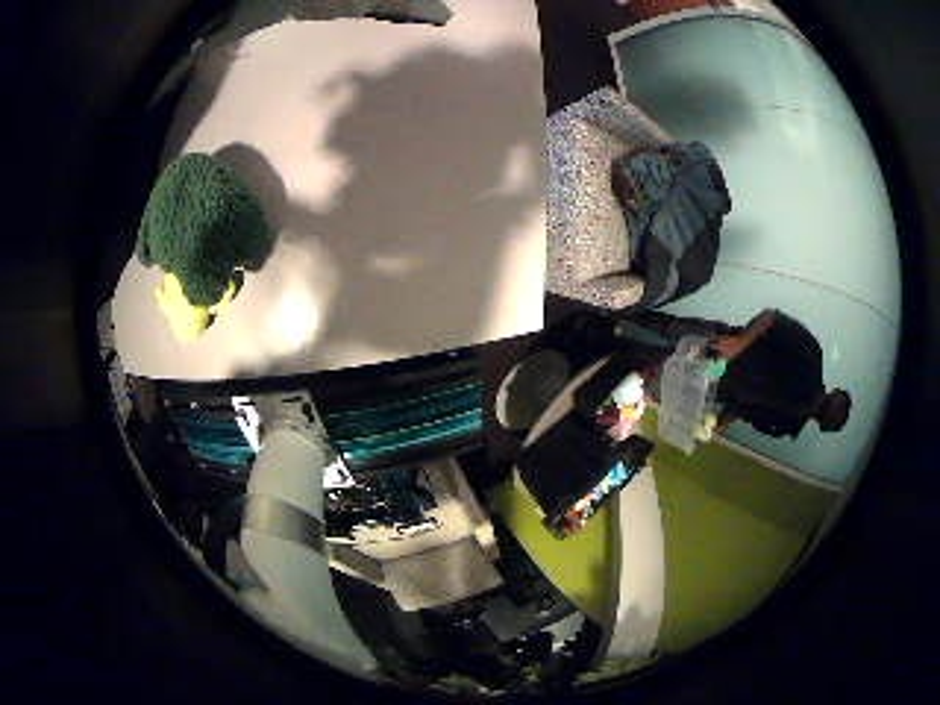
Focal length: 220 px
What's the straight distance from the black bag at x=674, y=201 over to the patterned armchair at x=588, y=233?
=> About 51.1 cm apart.
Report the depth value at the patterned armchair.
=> Maybe 75.5 cm.
